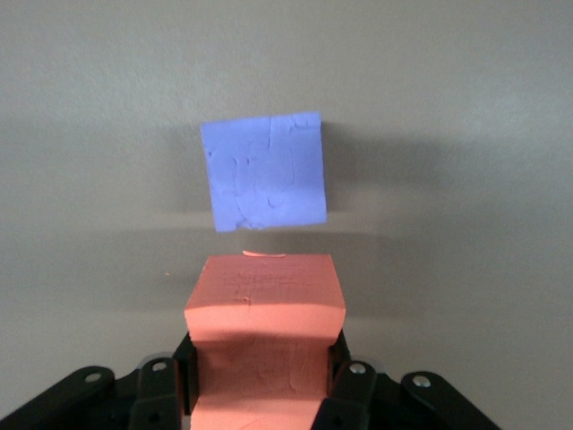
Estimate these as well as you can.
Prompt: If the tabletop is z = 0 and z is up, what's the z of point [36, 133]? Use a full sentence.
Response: Point [36, 133] is 0 mm above the tabletop.

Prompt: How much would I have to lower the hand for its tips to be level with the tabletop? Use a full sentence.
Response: To bring its tips level with the tabletop, the hand must descend 98 mm.

